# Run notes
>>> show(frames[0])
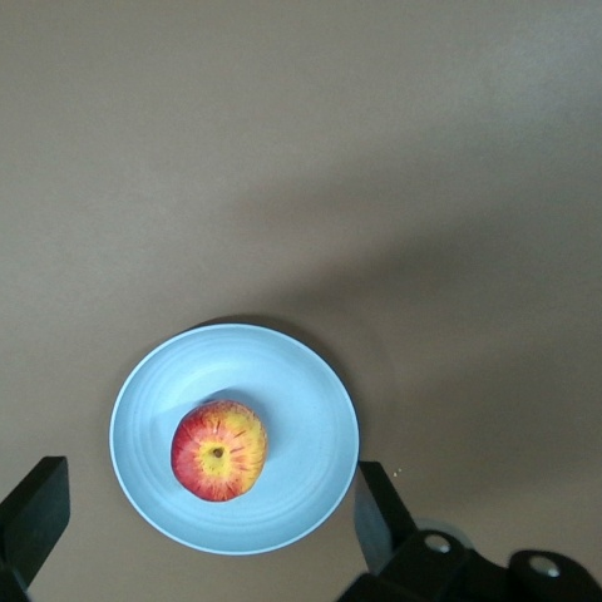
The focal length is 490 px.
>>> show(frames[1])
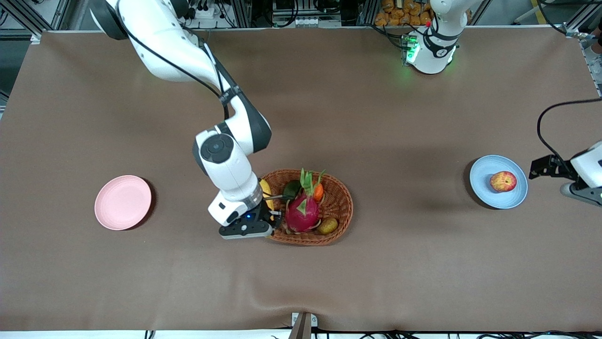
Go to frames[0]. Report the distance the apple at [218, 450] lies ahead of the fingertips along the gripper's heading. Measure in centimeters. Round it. 18
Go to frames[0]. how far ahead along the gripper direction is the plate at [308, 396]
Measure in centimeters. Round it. 23
